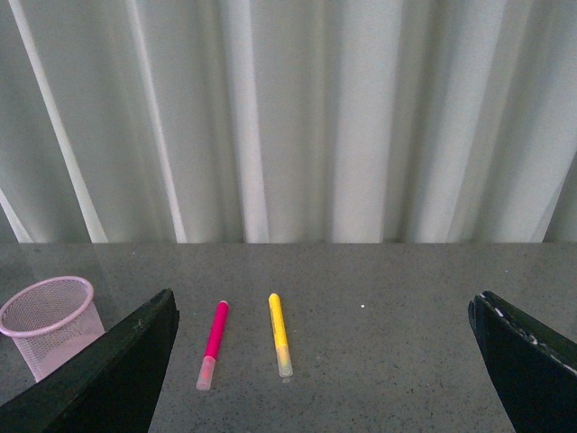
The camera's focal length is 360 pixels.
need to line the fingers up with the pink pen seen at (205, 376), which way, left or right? Left
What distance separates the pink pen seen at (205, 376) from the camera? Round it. 41 centimeters
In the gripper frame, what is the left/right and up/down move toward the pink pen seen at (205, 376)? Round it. Left 10 centimeters; down 29 centimeters
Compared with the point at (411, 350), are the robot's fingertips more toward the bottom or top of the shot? Top
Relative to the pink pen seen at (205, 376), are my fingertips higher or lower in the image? Higher
